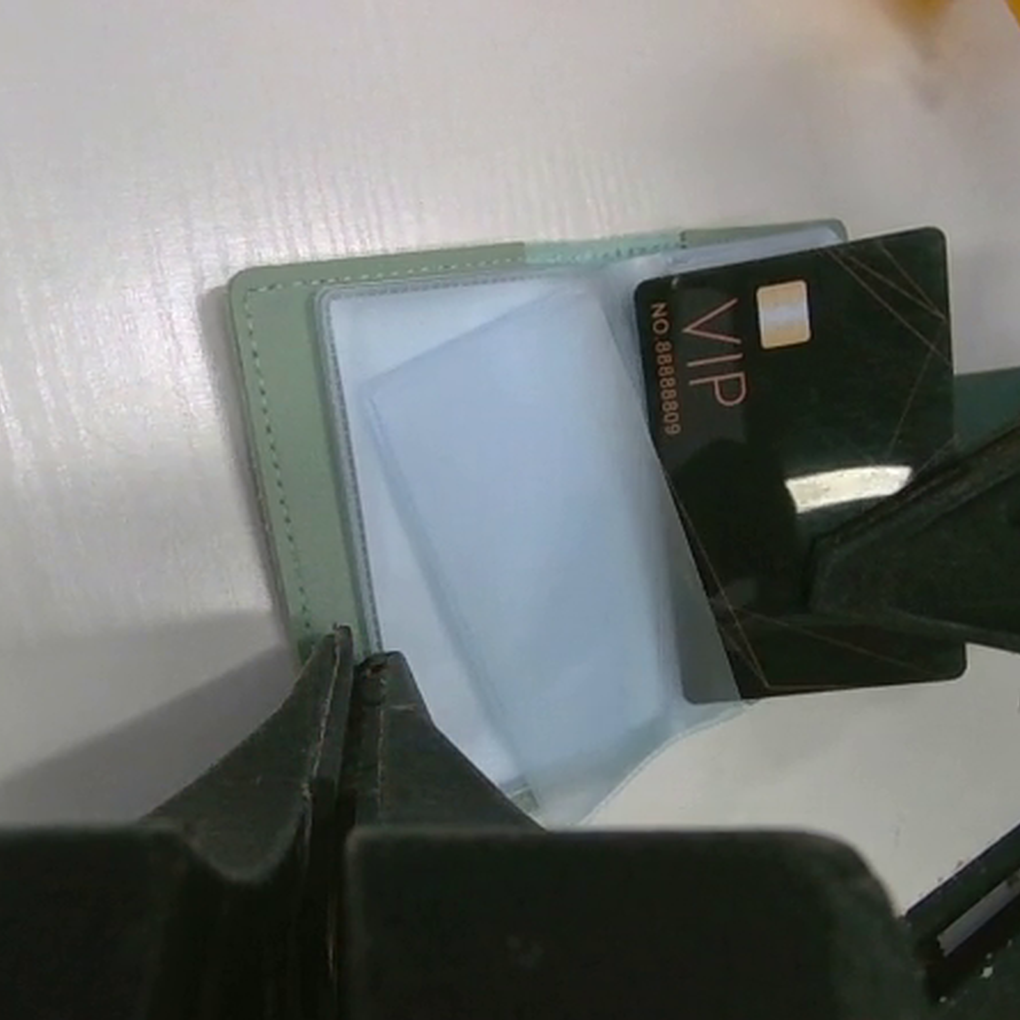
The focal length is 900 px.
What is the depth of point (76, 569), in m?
0.133
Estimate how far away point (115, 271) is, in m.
0.134
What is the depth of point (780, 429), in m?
0.170
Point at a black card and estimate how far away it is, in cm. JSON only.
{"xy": [798, 372], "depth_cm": 16.7}
